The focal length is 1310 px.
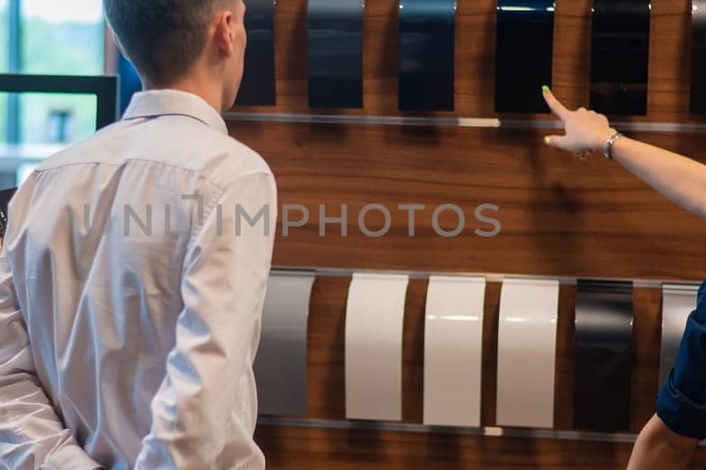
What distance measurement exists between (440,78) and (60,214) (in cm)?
106

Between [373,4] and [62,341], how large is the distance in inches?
45.3

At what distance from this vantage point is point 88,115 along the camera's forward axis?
924 cm

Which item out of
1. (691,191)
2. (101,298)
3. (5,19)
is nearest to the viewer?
(101,298)

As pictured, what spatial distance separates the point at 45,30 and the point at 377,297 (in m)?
6.52

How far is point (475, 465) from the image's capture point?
2472 millimetres

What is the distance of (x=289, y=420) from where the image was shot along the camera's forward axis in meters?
2.50

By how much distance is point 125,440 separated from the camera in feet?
4.87

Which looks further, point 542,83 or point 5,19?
point 5,19

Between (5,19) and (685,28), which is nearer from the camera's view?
(685,28)

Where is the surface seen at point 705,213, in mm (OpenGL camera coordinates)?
(573, 36, -2161)

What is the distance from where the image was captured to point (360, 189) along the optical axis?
8.08 ft

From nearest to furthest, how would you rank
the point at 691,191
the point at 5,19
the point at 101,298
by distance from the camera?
the point at 101,298
the point at 691,191
the point at 5,19

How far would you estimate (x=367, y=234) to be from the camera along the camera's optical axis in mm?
2471

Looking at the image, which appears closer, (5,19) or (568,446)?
(568,446)

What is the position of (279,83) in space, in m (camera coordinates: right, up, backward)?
(-0.14, 0.29, -2.46)

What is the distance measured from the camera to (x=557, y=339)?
243cm

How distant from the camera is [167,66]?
1495mm

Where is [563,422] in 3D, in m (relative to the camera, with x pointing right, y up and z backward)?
(0.38, -0.34, -2.42)

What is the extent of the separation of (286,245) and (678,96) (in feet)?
2.52

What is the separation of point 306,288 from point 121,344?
0.99 metres

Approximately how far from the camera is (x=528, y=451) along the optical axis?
2.46 metres

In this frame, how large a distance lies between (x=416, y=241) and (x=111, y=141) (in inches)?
41.6
